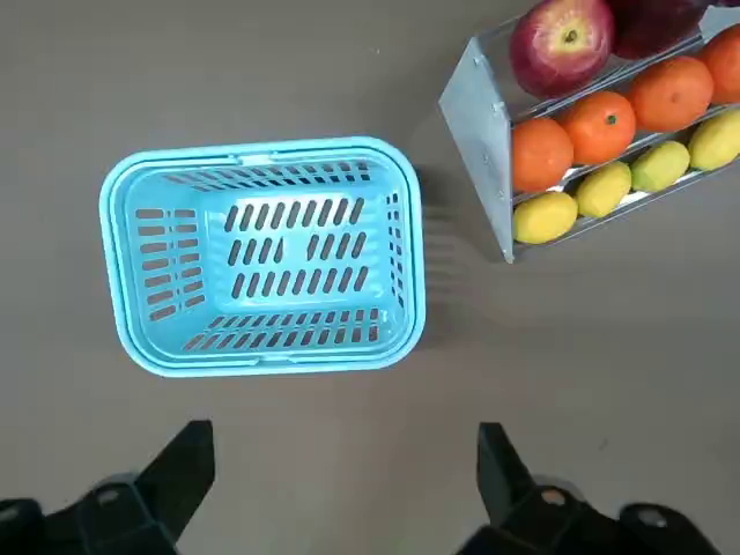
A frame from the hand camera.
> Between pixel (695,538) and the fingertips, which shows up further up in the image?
the fingertips
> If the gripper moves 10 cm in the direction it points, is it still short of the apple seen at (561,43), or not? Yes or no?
yes
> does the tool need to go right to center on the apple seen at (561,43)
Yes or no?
yes
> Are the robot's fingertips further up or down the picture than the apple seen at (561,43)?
down
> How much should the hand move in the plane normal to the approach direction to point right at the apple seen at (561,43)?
right 15.1 cm; up 21.1 cm
